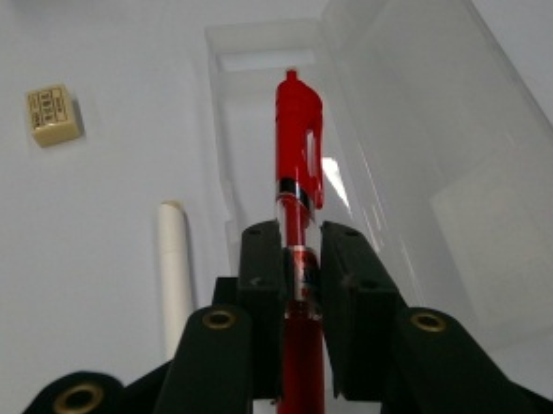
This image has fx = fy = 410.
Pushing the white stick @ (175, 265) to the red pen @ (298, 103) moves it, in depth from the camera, closer
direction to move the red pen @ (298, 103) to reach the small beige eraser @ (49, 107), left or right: left
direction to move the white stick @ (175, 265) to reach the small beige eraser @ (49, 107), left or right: left
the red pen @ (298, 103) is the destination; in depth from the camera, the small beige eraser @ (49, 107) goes closer
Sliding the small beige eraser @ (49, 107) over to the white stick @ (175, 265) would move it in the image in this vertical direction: down.
